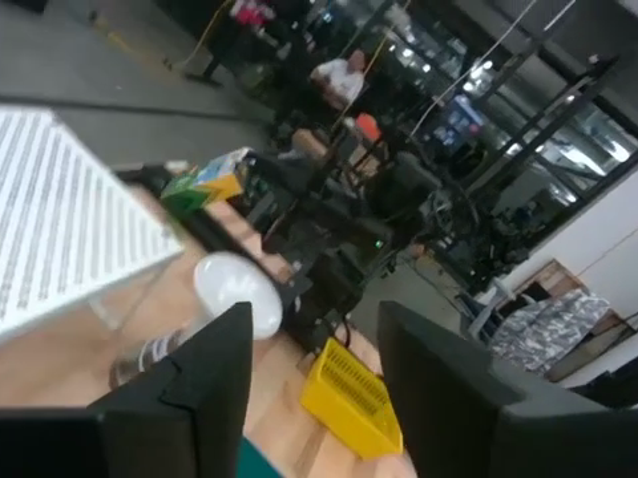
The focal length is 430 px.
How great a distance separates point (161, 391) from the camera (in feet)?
0.20

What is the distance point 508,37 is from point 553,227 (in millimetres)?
1955

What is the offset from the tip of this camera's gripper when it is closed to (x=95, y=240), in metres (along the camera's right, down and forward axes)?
(-0.191, -0.018, 0.240)

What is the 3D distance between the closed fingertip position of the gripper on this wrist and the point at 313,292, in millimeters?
591

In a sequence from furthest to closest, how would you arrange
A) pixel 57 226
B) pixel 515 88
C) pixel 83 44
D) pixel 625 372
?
1. pixel 515 88
2. pixel 83 44
3. pixel 625 372
4. pixel 57 226

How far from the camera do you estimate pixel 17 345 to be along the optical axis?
1.244 feet

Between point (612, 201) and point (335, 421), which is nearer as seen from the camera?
point (335, 421)

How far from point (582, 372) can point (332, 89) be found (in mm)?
3427

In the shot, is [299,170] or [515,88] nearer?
[299,170]

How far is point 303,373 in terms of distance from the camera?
66.1 centimetres

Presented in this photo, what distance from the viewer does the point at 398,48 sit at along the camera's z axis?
4.41 m

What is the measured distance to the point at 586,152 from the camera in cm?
426.7

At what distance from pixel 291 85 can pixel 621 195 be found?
10.869ft

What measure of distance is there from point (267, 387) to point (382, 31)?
451.8 cm

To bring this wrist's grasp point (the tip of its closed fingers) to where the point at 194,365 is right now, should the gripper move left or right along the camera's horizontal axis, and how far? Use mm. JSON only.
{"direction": "left", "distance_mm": 21}

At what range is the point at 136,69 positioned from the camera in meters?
3.64

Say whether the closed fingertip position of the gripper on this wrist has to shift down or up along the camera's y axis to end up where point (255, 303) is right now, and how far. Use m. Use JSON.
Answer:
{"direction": "down", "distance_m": 0.039}

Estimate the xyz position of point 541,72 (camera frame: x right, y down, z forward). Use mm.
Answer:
(2194, -1654, 4461)

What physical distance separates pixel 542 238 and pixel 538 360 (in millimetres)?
1896

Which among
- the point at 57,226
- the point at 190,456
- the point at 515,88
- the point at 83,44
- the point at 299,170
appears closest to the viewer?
the point at 190,456

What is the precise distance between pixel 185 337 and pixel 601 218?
15.193 ft

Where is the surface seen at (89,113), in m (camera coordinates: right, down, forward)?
(-1.422, -0.781, 2.547)

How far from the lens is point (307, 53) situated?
458.9 cm

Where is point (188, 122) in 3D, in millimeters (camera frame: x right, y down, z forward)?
(-1109, -983, 3556)

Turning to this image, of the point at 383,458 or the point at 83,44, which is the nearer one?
the point at 383,458

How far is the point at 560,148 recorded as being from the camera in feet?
14.20

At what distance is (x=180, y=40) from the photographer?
189.18 inches
